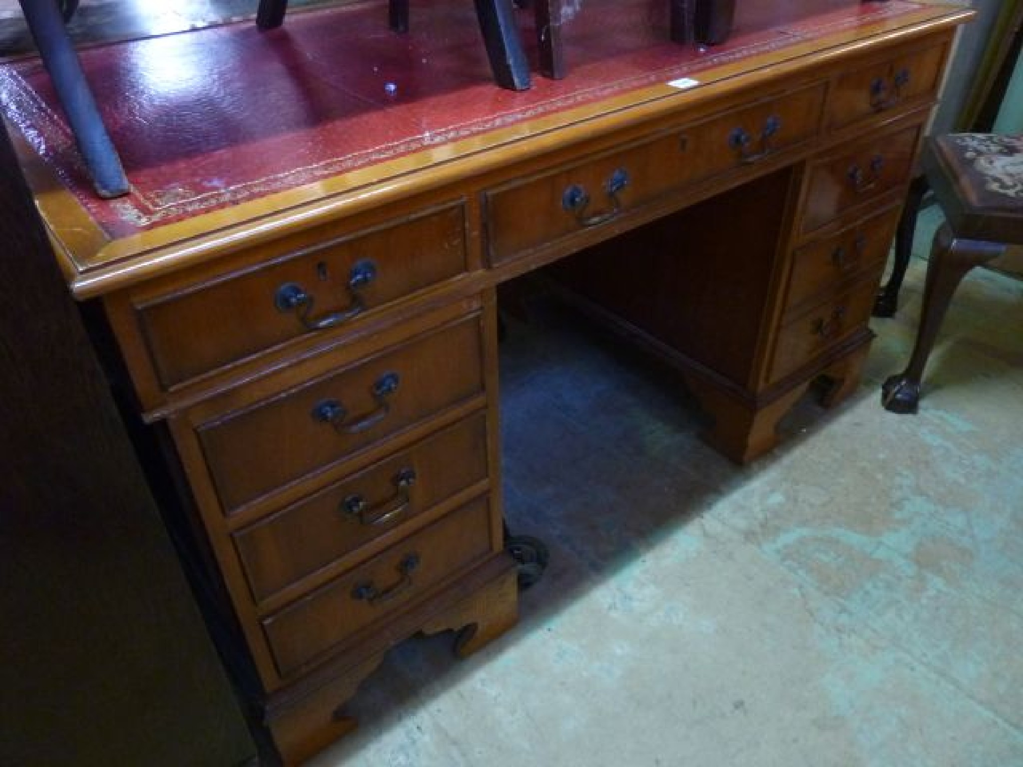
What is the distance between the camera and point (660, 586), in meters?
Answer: The depth is 1.723m.
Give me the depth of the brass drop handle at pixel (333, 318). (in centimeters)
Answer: The brass drop handle at pixel (333, 318) sits about 118.1cm away.
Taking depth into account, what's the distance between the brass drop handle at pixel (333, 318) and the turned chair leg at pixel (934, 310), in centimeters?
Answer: Approximately 121.1cm.
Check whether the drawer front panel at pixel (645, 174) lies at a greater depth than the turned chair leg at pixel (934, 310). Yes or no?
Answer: No
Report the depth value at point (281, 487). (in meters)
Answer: Point (281, 487) sits about 1.251m away.
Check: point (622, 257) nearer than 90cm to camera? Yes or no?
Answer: No
